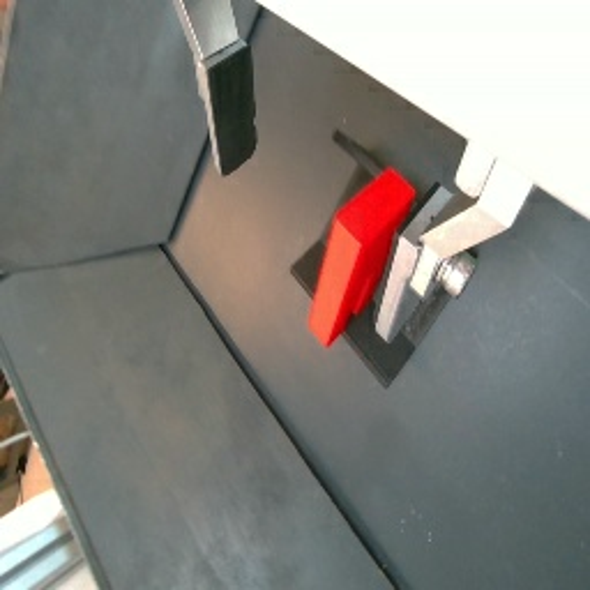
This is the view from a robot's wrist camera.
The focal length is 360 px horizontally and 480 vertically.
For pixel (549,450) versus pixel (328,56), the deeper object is pixel (328,56).
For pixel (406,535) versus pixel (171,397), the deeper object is pixel (171,397).
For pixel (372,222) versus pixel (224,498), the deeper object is pixel (224,498).
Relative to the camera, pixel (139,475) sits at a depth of 37.4 centimetres.
